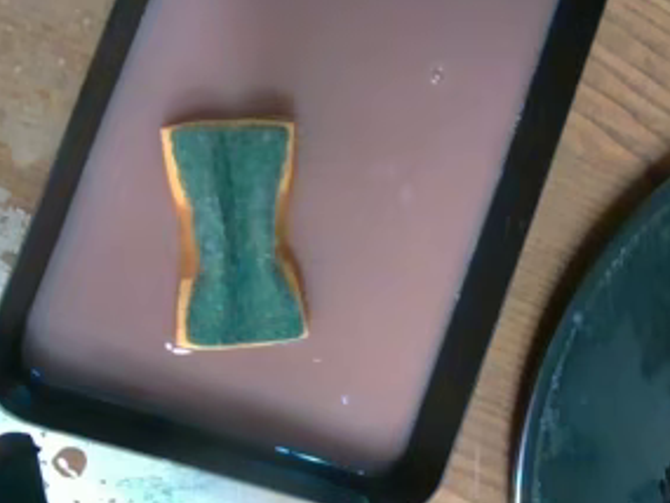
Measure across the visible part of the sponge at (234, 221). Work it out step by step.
Physical size ≈ 9.1 cm
Edges: (228, 122), (242, 347)
Size in the image = √((242 - 228)² + (347 - 122)²) = 225 px
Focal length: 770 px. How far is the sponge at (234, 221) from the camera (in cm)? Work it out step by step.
Depth = focal length · physical size / size in the image = 770 · 9.1 / 225 = 31.1 cm
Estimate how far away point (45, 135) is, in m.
0.315
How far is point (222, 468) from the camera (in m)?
0.327
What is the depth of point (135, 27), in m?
0.318
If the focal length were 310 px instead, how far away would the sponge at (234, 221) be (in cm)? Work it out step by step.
Depth = focal length · physical size / size in the image = 310 · 9.1 / 225 = 12.5 cm
